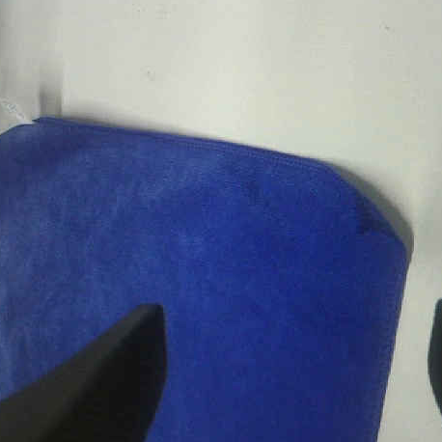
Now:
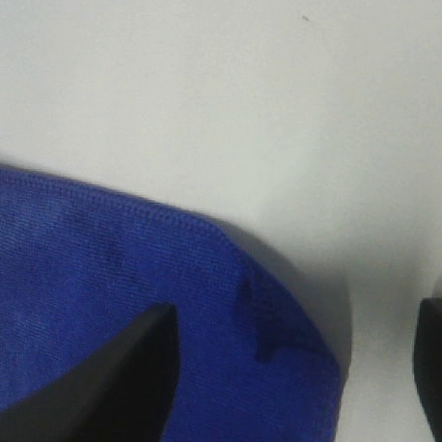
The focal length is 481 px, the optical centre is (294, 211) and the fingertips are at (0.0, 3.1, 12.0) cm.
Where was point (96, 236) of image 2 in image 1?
[241, 177]
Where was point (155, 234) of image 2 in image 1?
[282, 172]
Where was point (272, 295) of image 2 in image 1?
[362, 205]
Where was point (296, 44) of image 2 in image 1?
[381, 44]
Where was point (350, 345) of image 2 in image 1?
[410, 230]
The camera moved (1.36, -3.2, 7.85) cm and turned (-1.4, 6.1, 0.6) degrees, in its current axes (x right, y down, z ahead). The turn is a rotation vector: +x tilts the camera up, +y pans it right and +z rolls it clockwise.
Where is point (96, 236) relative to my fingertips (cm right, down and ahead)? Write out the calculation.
In image 1: (241, 177)
Lens distortion: small
Corrected for the turn = (241, 177) rotated by (1.4, -6.1, -0.6) degrees = (188, 165)
Shift in x = 188 - 96 = 92 px
Pixels from centre = 188 - 294 = -106 px
Depth = (focal length * move right - pixels from centre * move ahead) / shift = (481 * 1.36 - (-106) * 7.85) / 92 = (654.16 - (-832.1)) / 92 = 1486.26 / 92 = 16.2 cm
Right of the camera = (x - centre x) * depth / focal length = (96 - 294) * 16.2 / 481 = -6.7 cm
Down from the camera = (y - centre y) * depth / focal length = (236 - 211) * 16.2 / 481 = 0.8 cm
Offset = (right, down, depth) - fingertips = (-6.7, 0.8, 16.2) - (0.0, 3.1, 12.0) = (-6.7, -2.3, 4.2) cm
Between the fingers? no
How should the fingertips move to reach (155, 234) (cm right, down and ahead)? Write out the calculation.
In image 1: (282, 172)
Lens distortion: small
Corrected for the turn = (282, 172) rotated by (1.4, -6.1, -0.6) degrees = (230, 160)
Shift in x = 230 - 155 = 75 px
Pixels from centre = 230 - 294 = -64 px
Depth = (focal length * move right - pixels from centre * move ahead) / shift = (481 * 1.36 - (-64) * 7.85) / 75 = (654.16 - (-502.4)) / 75 = 1156.56 / 75 = 15.4 cm
Right of the camera = (x - centre x) * depth / focal length = (155 - 294) * 15.4 / 481 = -4.5 cm
Down from the camera = (y - centre y) * depth / focal length = (234 - 211) * 15.4 / 481 = 0.7 cm
Offset = (right, down, depth) - fingertips = (-4.5, 0.7, 15.4) - (0.0, 3.1, 12.0) = (-4.5, -2.4, 3.4) cm
Between the fingers? no
